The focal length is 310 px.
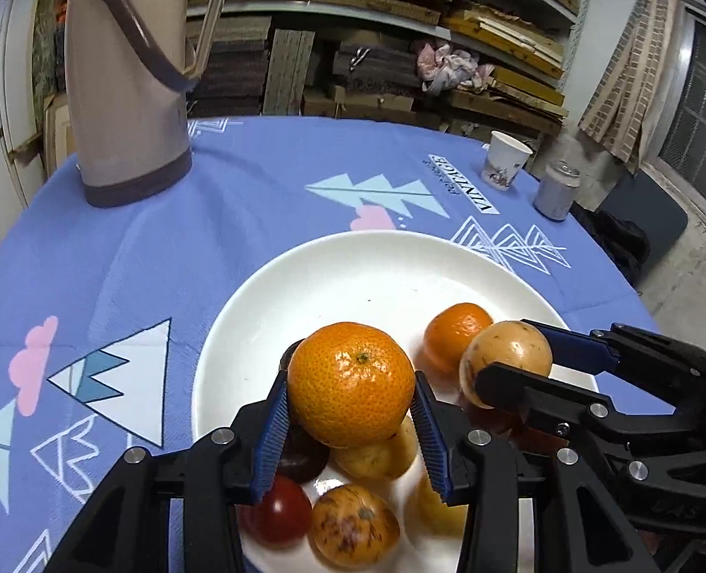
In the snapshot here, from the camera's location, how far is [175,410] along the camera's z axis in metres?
0.148

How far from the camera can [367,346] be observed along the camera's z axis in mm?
102

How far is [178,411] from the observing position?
14.8cm

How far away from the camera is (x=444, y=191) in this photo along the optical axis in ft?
1.295

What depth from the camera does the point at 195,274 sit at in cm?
22.2

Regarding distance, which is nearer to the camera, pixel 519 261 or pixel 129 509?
pixel 129 509

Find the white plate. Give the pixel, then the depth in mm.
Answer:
[376, 279], 230 mm

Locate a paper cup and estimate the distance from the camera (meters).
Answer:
[506,159], 0.413 meters

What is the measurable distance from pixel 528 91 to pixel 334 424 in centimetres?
167.8

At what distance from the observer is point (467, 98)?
109.6 centimetres

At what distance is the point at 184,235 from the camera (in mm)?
251

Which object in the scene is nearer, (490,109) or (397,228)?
(397,228)

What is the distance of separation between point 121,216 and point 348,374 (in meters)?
0.318

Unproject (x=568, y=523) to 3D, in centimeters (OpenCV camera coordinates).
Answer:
(4.7, 5.0, 3.9)

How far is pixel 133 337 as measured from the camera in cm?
17.3

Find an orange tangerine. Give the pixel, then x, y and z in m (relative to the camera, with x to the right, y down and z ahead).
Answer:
(350, 385), at (-0.001, 0.031, 0.093)

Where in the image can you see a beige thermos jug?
(125, 84)

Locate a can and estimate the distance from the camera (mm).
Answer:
(558, 190), 387 mm

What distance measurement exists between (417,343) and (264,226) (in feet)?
0.566

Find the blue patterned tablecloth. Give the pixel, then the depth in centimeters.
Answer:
[250,199], 30.2 centimeters

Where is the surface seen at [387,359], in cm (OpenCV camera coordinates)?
(1.1, 2.5, 10.1)

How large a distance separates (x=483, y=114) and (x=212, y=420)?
5.001 feet

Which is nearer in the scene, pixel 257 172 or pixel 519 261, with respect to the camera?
pixel 519 261
